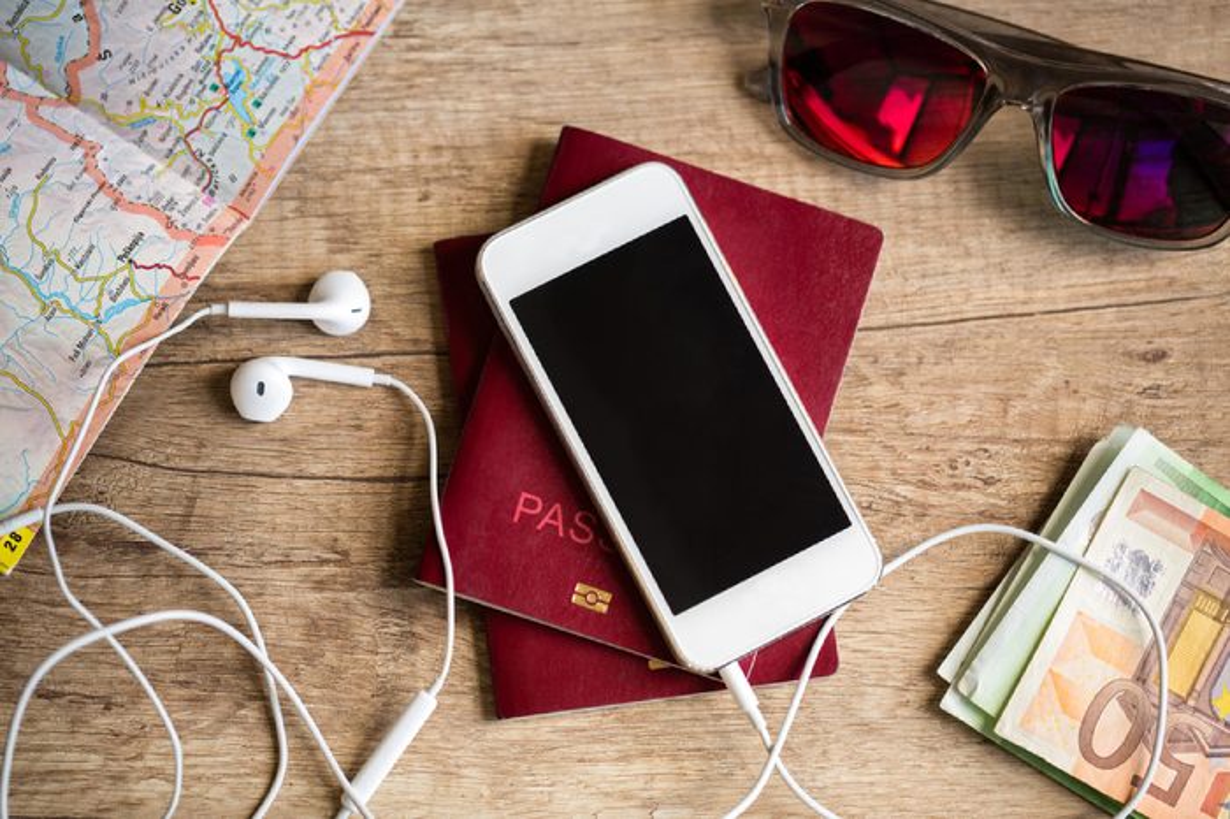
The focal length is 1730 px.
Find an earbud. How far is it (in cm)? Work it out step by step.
Location: (320, 306)
Endpoints: (227, 313), (369, 301)
Size in the image = sqrt((369 - 227)^2 + (313 - 301)^2) = 143 px
Physical size: about 3.7 cm
Distance = focal length * physical size / size in the image = 1730 * 3.7 / 143 = 44.8 cm
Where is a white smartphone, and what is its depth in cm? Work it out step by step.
Location: (679, 417)
Endpoints: (563, 202), (791, 628)
Size in the image = sqrt((791 - 563)^2 + (628 - 202)^2) = 483 px
Physical size: about 12.3 cm
Distance = focal length * physical size / size in the image = 1730 * 12.3 / 483 = 44.1 cm
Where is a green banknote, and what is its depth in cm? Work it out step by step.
Location: (1046, 587)
Endpoints: (969, 724), (1148, 433)
Size in the image = sqrt((1148 - 969)^2 + (724 - 433)^2) = 342 px
Physical size: about 9.0 cm
Distance = focal length * physical size / size in the image = 1730 * 9.0 / 342 = 45.5 cm
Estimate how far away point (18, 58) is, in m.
0.437
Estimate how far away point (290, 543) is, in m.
0.447
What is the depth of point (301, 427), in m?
0.450
